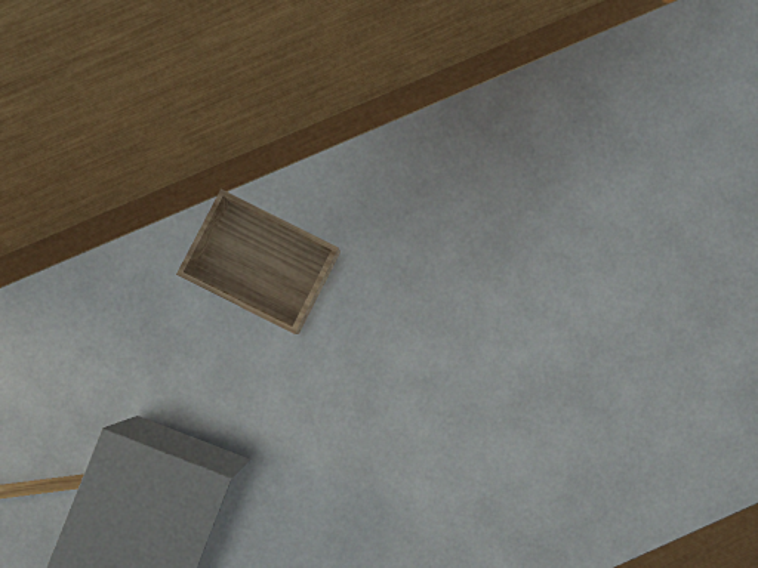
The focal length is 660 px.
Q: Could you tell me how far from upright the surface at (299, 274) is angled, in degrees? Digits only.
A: 90
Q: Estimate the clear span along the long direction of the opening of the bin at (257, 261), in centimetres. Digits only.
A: 12.2
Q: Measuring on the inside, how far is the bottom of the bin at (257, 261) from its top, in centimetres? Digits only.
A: 3.2
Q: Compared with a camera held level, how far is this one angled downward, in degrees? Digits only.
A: 86
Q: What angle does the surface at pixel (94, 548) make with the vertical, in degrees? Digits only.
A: 90
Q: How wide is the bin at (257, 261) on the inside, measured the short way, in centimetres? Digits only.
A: 8.6
